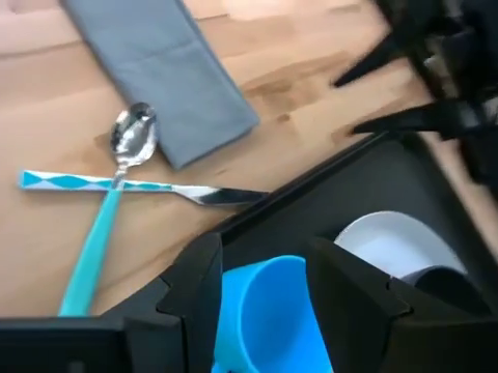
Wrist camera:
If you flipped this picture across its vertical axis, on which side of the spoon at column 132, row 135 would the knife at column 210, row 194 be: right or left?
Left
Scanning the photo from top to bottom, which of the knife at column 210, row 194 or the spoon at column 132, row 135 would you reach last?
The knife
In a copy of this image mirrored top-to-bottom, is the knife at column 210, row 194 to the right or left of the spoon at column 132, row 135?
Right
